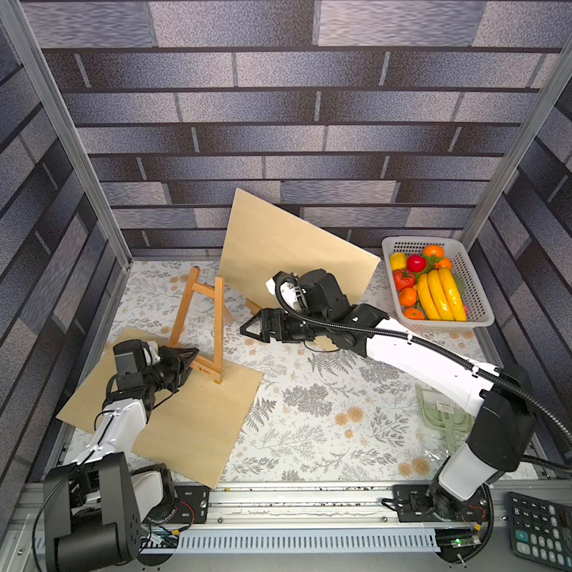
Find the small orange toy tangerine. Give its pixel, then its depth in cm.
(408, 296), 105.9 cm
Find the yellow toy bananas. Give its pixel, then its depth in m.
(441, 299), 1.004 m
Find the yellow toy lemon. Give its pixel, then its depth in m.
(397, 260), 1.137 m
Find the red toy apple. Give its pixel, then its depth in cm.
(416, 263), 109.7 cm
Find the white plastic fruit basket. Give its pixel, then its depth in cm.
(433, 284), 102.7 cm
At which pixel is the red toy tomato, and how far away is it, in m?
(403, 281), 1.092 m
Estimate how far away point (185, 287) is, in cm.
81.7
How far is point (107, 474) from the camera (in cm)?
42.7
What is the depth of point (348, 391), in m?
0.924
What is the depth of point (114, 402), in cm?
61.6
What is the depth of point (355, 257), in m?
0.822
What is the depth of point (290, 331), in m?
0.681
